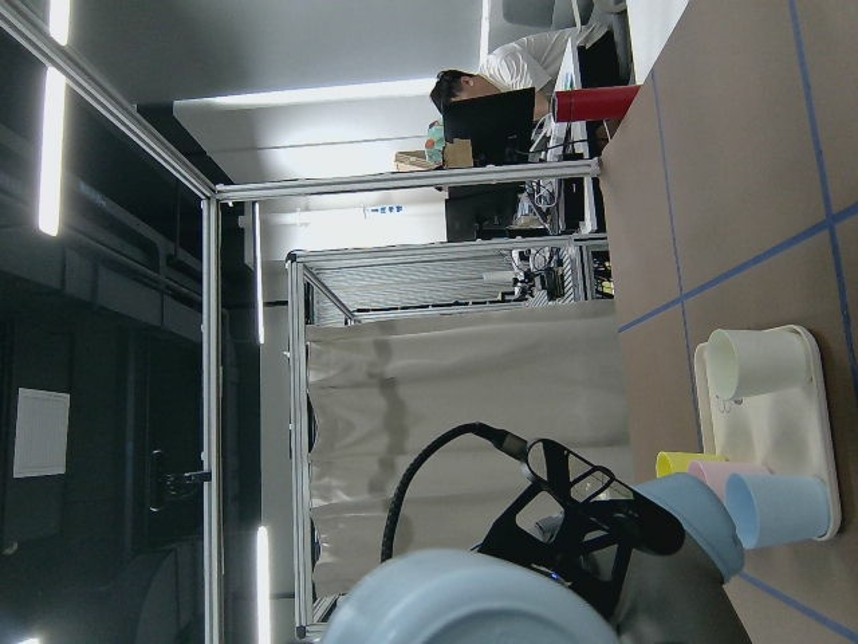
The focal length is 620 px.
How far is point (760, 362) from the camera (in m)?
0.643
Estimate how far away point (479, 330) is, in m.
1.992
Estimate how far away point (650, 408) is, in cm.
119.7
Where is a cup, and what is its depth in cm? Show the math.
Position in the image: (775, 509)
Endpoints: (778, 475), (778, 544)
Span in the image = 544 - 475 = 69 px
Physical span ≈ 7.2 cm
Depth = focal length * physical span / span in the image = 620 * 7.2 / 69 = 64.7 cm
